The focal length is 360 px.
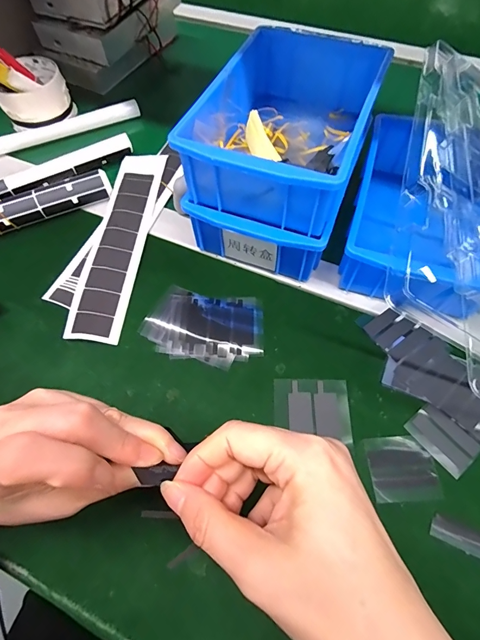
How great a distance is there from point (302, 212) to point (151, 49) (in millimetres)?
483

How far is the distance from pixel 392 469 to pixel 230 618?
0.496 feet

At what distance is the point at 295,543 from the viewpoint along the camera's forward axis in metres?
0.14

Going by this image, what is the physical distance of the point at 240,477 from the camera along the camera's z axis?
18.9 centimetres

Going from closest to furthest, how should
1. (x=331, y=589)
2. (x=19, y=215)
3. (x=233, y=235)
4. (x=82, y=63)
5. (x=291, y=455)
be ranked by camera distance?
(x=331, y=589) → (x=291, y=455) → (x=233, y=235) → (x=19, y=215) → (x=82, y=63)

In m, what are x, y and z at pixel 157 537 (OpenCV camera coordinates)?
(-0.058, 0.153, 0.250)

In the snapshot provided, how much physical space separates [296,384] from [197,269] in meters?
0.16

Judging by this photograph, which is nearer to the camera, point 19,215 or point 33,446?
point 33,446

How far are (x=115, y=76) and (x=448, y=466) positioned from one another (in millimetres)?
644

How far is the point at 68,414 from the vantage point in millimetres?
161

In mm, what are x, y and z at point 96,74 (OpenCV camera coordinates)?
(-204, -349, 506)

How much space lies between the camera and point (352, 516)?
14.0 centimetres

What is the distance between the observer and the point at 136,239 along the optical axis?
376 mm

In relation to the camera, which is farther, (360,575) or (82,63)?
(82,63)

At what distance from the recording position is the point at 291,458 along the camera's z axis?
5.95 inches

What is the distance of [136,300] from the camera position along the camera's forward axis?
0.35 meters

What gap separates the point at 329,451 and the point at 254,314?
197mm

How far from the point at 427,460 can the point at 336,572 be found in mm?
178

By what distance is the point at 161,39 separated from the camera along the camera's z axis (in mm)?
573

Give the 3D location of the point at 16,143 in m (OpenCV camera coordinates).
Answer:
(-0.286, -0.225, 0.453)

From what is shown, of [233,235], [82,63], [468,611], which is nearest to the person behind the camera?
[468,611]

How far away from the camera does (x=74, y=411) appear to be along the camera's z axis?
162 mm

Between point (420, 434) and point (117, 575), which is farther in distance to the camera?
point (420, 434)
